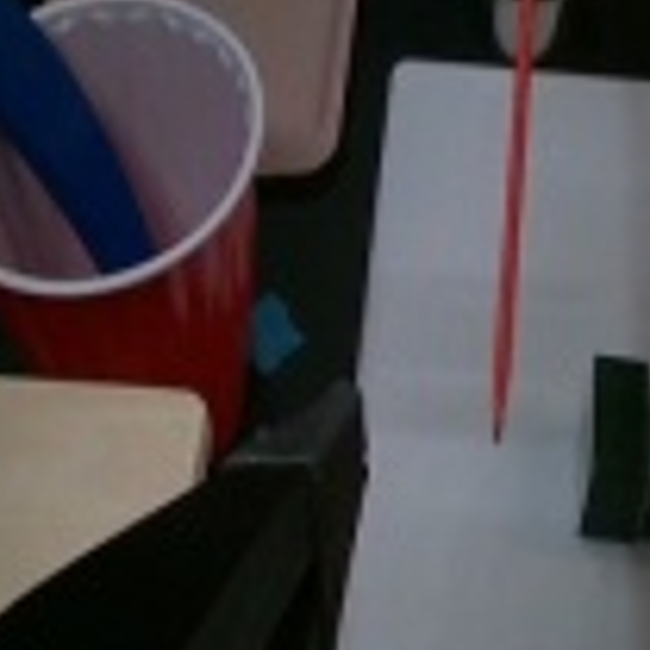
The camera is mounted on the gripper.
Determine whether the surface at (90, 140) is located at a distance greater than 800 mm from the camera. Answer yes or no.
no
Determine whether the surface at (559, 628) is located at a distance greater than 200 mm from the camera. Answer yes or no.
yes
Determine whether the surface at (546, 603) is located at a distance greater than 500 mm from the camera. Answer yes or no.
no
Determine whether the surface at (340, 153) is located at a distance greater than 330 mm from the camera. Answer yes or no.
yes
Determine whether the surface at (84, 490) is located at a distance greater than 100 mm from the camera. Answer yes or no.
yes
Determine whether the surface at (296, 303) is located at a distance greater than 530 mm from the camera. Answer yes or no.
no
